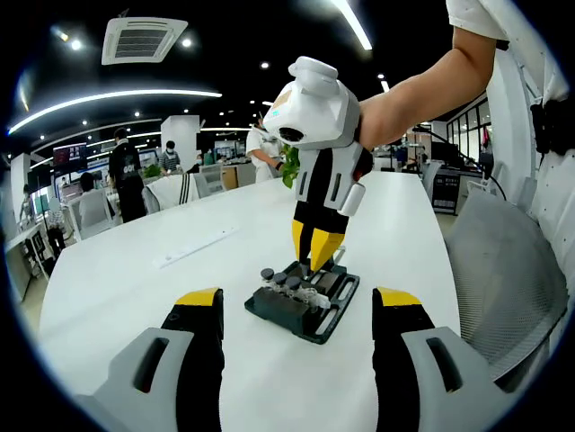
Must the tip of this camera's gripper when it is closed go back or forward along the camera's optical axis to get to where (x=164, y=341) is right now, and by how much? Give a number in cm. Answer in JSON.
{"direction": "back", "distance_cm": 7.3}

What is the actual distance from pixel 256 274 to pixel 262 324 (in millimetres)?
128

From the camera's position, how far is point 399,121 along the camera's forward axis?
0.543 ft

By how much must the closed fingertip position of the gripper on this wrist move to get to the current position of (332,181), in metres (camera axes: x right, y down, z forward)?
(0.033, -0.085, 0.062)

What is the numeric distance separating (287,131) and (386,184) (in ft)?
3.663

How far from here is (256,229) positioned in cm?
56.5

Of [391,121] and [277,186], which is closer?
[391,121]

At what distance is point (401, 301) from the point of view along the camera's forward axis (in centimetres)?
8.1

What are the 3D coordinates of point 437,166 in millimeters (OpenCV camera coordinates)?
(1022, -298, 1047)

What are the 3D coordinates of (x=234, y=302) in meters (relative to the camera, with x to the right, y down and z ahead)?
(-0.096, 0.151, 0.271)

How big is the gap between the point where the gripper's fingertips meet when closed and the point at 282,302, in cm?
11.7

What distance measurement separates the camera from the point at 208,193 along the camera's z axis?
1155 millimetres

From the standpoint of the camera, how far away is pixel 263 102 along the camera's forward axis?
5077 millimetres

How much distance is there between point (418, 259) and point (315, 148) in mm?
323

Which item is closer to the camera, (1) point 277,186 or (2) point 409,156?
(1) point 277,186

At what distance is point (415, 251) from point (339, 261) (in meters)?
0.185

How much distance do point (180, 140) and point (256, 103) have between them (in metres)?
2.565

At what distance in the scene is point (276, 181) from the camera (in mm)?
1504

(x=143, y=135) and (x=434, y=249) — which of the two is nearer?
(x=434, y=249)

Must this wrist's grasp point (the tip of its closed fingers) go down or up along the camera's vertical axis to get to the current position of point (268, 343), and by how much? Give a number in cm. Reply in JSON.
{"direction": "down", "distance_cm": 11.1}

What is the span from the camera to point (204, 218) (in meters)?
0.709

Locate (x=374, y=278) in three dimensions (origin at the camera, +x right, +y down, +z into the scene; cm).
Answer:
(14.3, 12.4, 30.3)

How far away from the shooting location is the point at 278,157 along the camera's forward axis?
172.2cm

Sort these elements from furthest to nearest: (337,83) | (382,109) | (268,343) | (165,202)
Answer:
(165,202) > (268,343) > (382,109) > (337,83)

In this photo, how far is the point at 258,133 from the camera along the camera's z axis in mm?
1638

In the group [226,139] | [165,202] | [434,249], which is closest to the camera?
[434,249]

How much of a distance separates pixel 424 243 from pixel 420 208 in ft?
1.007
